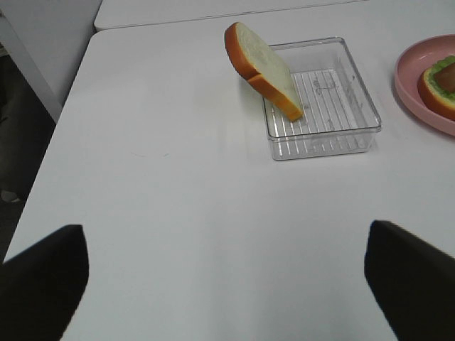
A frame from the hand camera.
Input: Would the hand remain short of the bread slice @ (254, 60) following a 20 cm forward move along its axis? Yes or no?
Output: yes
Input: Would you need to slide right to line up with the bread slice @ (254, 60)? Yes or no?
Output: yes
